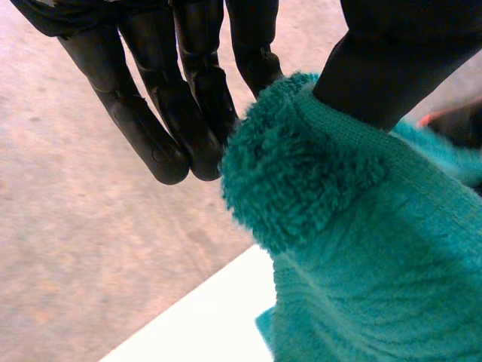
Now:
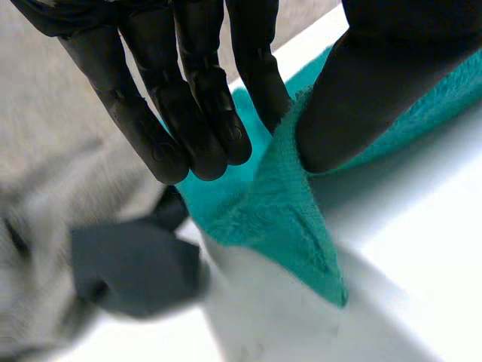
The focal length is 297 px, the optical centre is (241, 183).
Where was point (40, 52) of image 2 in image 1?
[7, 277]
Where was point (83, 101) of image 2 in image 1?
[39, 321]
